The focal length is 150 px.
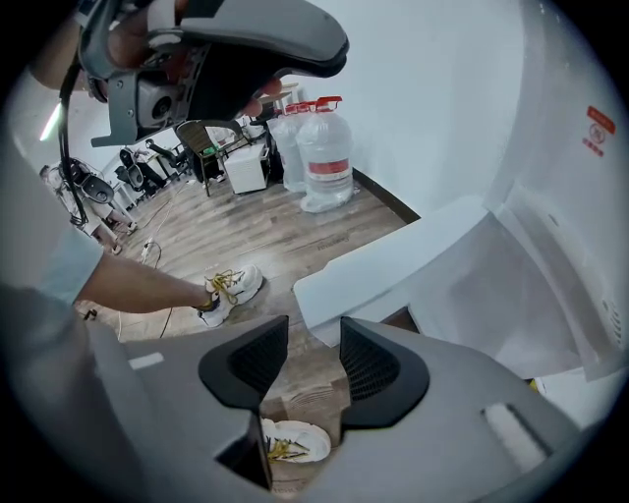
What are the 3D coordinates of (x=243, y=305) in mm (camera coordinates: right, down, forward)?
(-266, 218, 502)

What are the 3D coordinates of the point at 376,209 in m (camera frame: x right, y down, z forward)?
(0.325, -0.193, 0.729)

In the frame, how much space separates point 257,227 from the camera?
776 mm

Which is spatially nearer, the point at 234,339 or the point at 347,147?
the point at 234,339

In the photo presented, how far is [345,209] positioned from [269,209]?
1.467 feet

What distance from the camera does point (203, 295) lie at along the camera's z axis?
40.4 cm

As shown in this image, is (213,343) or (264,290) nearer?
(213,343)

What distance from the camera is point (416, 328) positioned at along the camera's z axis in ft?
1.177

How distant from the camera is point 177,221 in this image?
1.042m

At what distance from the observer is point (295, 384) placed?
1.070ft

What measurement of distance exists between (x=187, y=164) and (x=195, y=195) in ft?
6.132

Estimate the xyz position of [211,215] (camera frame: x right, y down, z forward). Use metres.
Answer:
(-0.759, -0.230, 0.958)

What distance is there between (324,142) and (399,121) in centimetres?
32.1

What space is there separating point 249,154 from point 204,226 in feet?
1.936

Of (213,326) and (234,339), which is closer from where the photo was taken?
(234,339)

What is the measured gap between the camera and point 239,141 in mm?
1065

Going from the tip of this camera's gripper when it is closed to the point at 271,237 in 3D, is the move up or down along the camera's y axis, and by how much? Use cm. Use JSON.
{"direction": "up", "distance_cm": 10.0}

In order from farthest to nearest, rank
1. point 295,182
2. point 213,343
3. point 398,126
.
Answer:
point 295,182, point 398,126, point 213,343

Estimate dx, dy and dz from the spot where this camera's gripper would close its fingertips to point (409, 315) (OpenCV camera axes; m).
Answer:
(0.303, 0.164, 0.288)

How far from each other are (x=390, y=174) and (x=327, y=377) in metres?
0.834

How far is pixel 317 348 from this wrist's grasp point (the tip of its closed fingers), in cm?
37.3

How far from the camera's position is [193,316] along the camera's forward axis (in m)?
0.480

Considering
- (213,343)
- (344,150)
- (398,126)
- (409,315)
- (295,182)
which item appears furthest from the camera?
(295,182)

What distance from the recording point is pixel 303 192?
928 mm

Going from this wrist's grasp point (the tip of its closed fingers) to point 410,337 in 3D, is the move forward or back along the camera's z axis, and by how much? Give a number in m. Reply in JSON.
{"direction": "back", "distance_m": 0.039}

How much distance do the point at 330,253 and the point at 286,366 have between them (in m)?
0.425

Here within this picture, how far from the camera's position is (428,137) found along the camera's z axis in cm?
36.2
